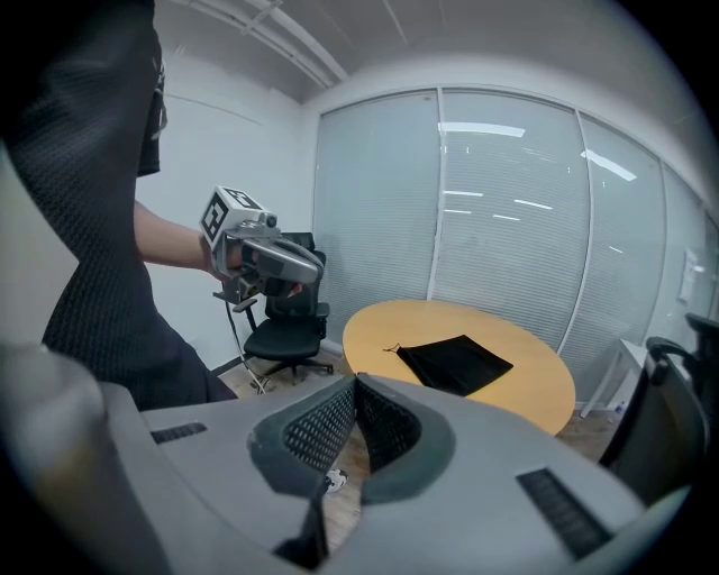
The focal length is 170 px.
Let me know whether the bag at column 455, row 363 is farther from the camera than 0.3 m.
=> Yes
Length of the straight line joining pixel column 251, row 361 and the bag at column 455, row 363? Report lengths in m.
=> 1.485
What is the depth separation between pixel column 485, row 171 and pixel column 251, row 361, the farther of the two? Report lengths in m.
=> 0.441
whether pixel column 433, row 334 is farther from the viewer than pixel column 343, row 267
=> No
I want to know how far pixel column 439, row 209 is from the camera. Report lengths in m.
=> 0.997
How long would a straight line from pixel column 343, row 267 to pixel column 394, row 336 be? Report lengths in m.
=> 0.927
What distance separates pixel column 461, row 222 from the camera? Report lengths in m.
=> 0.958
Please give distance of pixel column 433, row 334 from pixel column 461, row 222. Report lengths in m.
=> 0.772
